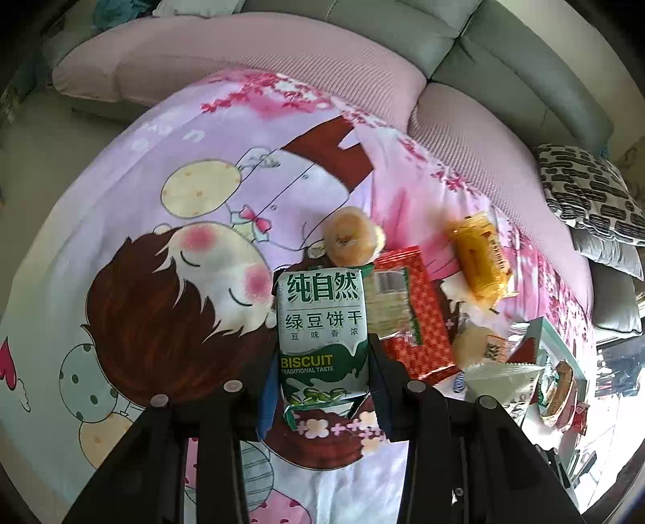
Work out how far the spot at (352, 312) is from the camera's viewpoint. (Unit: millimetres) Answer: Approximately 109 mm.
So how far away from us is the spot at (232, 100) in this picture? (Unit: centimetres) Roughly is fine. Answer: Approximately 22 cm.
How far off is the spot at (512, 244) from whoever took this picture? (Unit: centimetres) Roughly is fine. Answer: Approximately 29 cm.
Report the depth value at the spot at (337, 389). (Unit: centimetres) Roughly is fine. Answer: Approximately 10 cm.
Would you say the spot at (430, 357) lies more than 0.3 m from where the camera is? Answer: No.
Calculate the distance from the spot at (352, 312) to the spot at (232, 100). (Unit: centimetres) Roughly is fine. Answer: Approximately 28 cm.
